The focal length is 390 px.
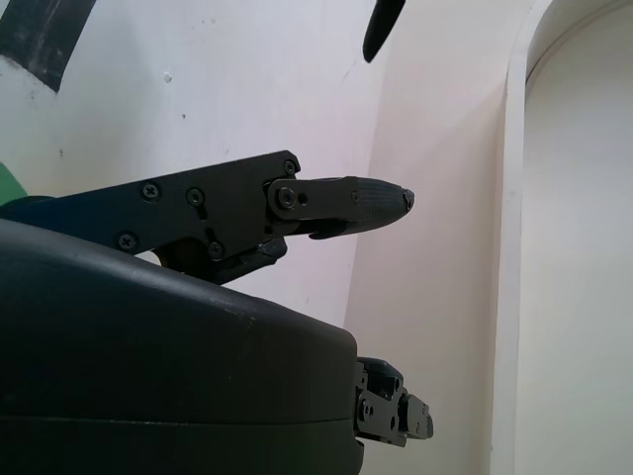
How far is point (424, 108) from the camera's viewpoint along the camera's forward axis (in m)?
0.76

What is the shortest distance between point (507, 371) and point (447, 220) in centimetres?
27.1

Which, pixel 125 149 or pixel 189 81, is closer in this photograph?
pixel 125 149

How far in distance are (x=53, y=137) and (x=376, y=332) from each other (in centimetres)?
55.1

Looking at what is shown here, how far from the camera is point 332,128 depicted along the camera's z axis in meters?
0.55

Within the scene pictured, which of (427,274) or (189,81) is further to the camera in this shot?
(427,274)

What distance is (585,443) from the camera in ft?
1.94

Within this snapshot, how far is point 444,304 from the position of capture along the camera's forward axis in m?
0.64

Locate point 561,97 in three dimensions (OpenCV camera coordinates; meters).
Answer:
(0.477, -0.285, 0.777)

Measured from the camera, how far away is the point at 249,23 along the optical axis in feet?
1.11

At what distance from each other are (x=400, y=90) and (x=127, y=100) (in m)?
0.66

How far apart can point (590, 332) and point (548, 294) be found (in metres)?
0.09

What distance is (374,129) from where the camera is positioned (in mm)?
760

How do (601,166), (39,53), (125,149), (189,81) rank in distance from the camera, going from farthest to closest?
1. (601,166)
2. (189,81)
3. (125,149)
4. (39,53)

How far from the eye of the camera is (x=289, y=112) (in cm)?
42.2

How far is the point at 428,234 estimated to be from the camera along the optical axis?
68.0cm

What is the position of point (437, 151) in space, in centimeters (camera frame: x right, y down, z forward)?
(21.1, -16.2, 72.6)

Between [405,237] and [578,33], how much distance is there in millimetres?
595

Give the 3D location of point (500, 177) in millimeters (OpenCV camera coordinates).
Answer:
(279, -96, 613)

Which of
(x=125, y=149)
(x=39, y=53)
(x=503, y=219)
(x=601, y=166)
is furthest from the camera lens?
(x=601, y=166)

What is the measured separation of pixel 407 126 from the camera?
755 millimetres

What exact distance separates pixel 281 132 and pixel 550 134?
2.001 feet
